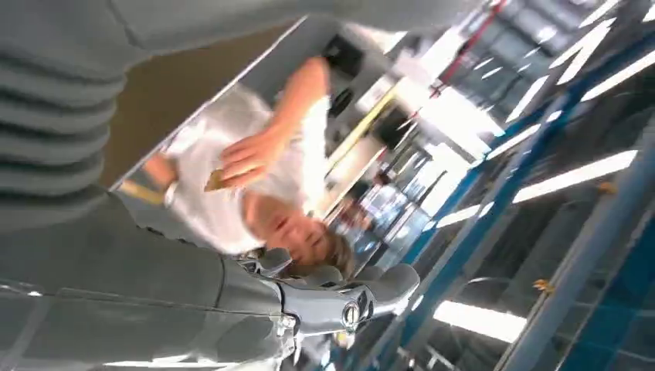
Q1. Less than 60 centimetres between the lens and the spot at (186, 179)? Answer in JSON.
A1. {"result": false}

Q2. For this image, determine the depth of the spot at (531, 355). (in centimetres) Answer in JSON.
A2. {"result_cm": 202.9}

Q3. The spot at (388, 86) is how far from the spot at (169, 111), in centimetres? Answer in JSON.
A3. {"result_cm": 275.2}

